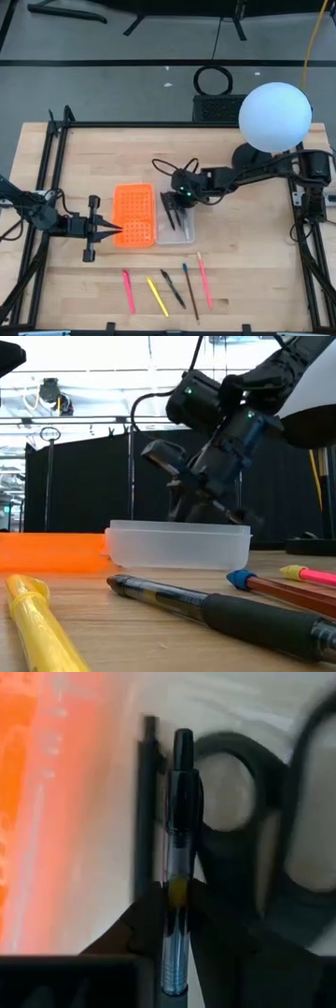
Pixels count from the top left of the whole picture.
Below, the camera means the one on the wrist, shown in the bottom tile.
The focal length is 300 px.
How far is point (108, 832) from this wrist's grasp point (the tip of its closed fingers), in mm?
47

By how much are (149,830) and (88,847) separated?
0.128 ft

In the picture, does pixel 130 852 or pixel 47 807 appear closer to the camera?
pixel 130 852

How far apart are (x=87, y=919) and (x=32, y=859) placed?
1.87 inches

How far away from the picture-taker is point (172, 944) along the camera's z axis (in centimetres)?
9.5

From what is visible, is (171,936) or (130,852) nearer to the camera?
(171,936)

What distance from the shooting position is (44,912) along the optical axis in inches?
6.68

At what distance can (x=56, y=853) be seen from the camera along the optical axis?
0.157 m

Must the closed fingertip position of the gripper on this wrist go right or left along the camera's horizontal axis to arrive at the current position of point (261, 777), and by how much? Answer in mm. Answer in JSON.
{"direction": "right", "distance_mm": 27}

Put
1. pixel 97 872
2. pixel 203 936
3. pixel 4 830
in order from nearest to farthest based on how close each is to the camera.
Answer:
1. pixel 203 936
2. pixel 97 872
3. pixel 4 830

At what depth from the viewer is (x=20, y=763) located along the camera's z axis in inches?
6.28

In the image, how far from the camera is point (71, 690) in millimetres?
135

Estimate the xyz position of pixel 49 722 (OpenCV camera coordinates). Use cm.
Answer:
(-5.9, -5.8, 14.5)

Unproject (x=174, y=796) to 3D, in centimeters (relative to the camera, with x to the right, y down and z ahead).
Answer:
(0.2, -1.3, 9.1)

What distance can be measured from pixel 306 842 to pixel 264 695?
4.9 cm

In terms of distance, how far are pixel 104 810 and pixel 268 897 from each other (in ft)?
0.259

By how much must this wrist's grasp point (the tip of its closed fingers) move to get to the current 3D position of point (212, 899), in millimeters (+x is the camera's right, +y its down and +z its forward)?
(11, -2, -20)

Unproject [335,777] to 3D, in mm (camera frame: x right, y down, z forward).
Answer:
(49, -19, 93)

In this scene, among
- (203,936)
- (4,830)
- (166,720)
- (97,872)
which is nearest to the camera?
(203,936)

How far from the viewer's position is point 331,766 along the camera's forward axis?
0.306ft

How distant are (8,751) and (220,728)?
121 mm

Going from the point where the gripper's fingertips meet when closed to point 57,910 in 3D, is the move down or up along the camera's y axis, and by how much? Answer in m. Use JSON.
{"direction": "down", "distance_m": 0.020}

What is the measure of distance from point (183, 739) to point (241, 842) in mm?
38

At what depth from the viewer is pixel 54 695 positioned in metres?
0.140

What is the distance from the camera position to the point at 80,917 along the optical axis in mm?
156

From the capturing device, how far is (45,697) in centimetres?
14.3

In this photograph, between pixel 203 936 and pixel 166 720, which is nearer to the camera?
pixel 203 936
